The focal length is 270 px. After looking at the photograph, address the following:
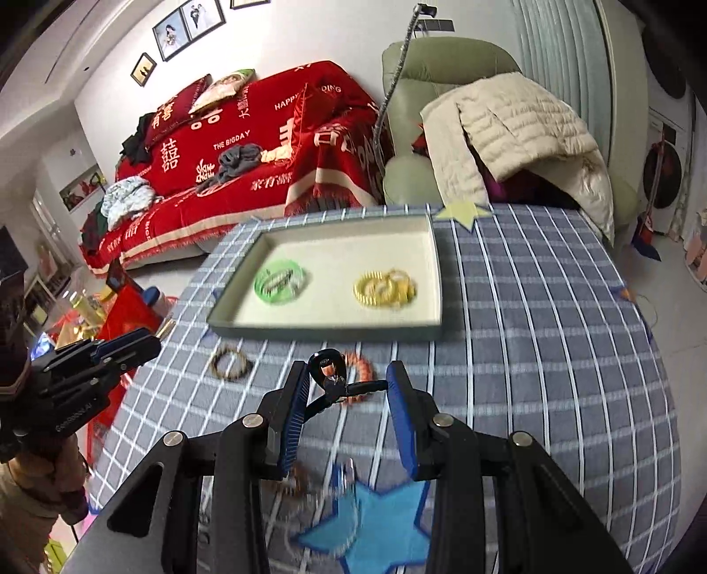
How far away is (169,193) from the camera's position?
168.4 centimetres

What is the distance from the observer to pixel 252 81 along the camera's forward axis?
131.5 centimetres

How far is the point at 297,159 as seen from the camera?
0.891 m

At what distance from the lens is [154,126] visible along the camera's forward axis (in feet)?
4.446

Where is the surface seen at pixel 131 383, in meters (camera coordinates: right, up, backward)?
(-0.344, -0.131, -0.320)

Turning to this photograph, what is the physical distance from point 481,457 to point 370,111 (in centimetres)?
156.4

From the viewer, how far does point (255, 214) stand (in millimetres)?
1102

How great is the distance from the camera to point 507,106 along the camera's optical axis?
45.3 cm

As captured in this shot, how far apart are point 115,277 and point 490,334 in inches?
34.41

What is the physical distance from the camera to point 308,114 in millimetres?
937

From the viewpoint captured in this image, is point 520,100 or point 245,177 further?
point 245,177

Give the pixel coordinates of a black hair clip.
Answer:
[329, 375]

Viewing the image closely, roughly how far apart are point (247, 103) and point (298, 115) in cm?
67.9

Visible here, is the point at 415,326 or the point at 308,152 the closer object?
the point at 415,326

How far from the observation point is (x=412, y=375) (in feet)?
0.830

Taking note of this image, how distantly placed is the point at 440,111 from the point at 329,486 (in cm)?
89.5

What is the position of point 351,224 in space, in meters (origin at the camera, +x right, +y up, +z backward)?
(0.009, 0.122, -0.418)

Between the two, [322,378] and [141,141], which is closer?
[322,378]
